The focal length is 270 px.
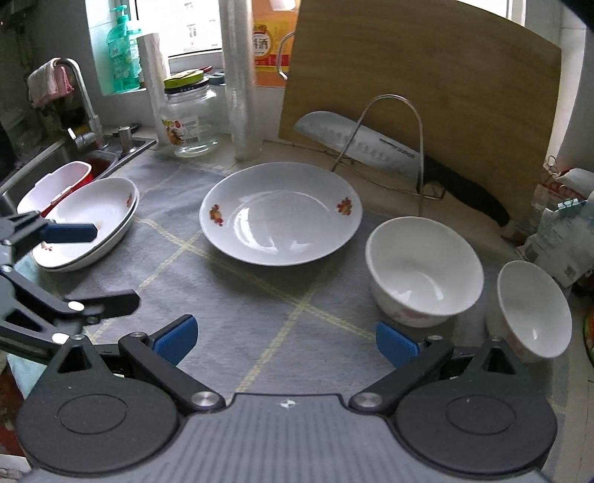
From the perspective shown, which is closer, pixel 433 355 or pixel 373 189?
pixel 433 355

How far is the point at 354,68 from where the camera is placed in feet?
0.913

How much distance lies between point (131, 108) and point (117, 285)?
60.7 cm

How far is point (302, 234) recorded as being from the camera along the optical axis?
1.022 feet

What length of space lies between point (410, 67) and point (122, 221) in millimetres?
394

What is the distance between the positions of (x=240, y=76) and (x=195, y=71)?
12.2cm

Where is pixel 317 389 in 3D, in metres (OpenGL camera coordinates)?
(0.024, -0.106, -0.200)

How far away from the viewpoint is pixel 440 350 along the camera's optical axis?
79mm

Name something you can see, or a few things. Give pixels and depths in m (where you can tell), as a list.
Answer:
- red-and-white tub [56,182]: 0.503 m
- cleaver [356,143]: 0.317 m
- wooden cutting board [423,97]: 0.257 m
- wire rack [386,145]

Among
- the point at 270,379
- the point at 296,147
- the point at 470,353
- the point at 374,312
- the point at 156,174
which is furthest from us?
the point at 296,147

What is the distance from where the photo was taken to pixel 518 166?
0.230 m

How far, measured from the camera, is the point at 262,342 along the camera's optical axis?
0.756 ft

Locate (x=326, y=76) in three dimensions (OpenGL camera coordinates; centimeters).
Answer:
(5.0, 23.0, -29.9)

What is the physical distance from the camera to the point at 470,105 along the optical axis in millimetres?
232

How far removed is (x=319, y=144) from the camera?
13.81 inches

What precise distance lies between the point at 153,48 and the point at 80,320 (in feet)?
1.683

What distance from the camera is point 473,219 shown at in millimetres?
330

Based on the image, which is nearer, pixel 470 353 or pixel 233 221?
pixel 470 353
